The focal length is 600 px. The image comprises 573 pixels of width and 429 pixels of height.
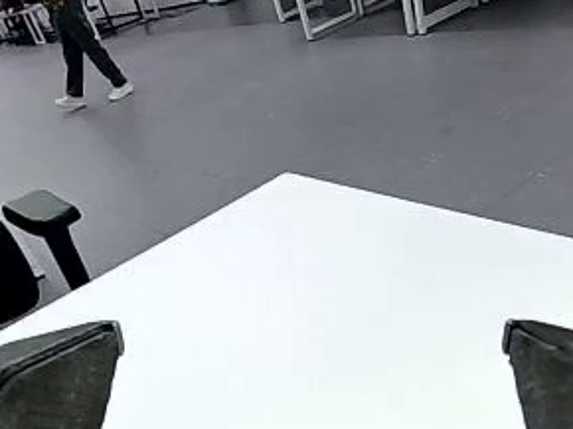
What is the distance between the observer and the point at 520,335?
93 mm

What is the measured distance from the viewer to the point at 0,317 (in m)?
1.201

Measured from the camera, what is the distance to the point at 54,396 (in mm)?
77

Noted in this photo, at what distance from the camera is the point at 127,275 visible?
2.020 feet

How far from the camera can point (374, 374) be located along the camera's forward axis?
0.372 m

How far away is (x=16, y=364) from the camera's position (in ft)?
0.236

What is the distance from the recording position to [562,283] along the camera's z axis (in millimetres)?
390

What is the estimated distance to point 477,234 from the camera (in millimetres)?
481
